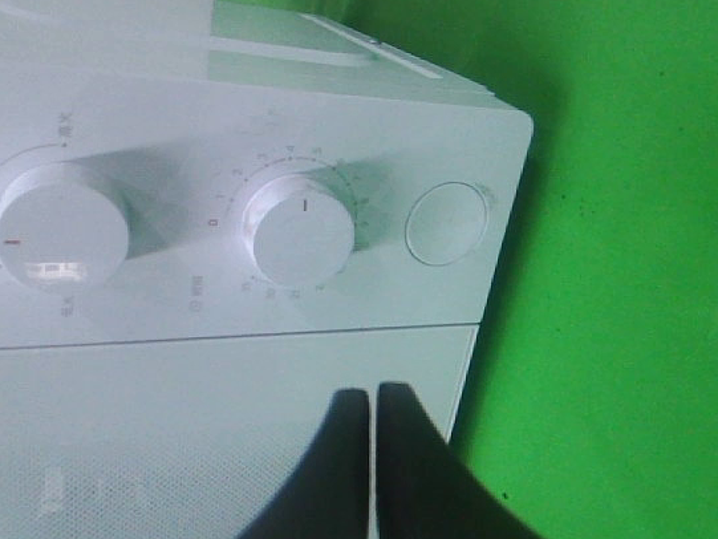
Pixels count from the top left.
How far back from the lens is the button at <443, 223>? Measure in centimeters. Leave out the unit.
=> 25.4
Depth estimate for the point at <649, 78>, please. Measure in centimeters. Leave out the unit.
=> 22.3
does the point at <607, 376> exceed 30 cm in distance from the camera
=> no
am i right that the point at <386, 75> is further from camera than the point at <677, 379>
=> yes
The point at <146, 266> and the point at <426, 76>: which one is nearer to the camera?
=> point at <146, 266>
How much distance separates the camera from the point at <11, 506>? Measure in centimeters. Leave out the unit.
=> 25.3
